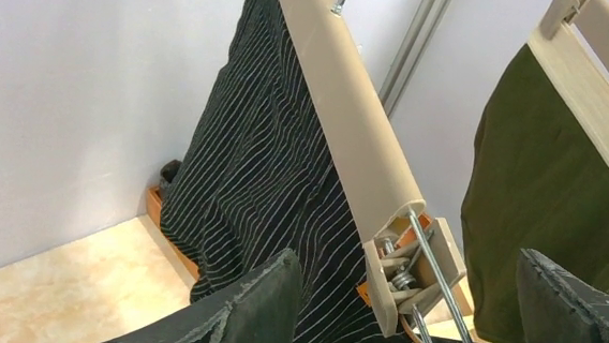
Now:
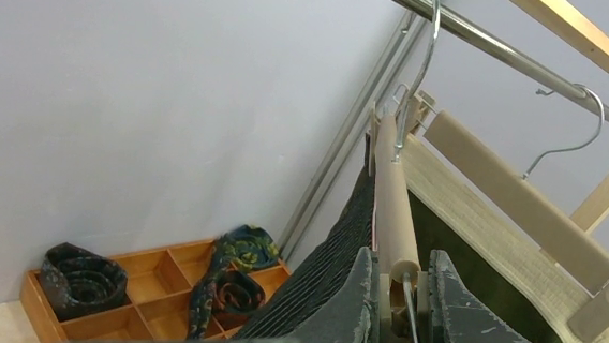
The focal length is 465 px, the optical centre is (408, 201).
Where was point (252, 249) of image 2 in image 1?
hidden
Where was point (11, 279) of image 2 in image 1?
[136, 196]
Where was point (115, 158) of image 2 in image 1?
[202, 72]
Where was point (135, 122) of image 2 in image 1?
[215, 32]
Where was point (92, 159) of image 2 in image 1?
[182, 77]
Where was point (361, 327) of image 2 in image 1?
on the gripper
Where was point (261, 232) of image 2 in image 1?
hidden
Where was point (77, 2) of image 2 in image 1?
out of view
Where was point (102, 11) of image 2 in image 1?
out of view
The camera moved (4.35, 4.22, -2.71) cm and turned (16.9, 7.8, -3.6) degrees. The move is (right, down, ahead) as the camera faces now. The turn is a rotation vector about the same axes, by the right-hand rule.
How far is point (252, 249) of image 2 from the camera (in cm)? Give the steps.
In image 1: hidden, so can't triangulate
Estimated depth ≈ 80.2 cm
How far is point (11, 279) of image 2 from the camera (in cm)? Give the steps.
In image 1: (136, 196)
Lens distortion: too large to triangulate
Estimated depth ≈ 54.7 cm
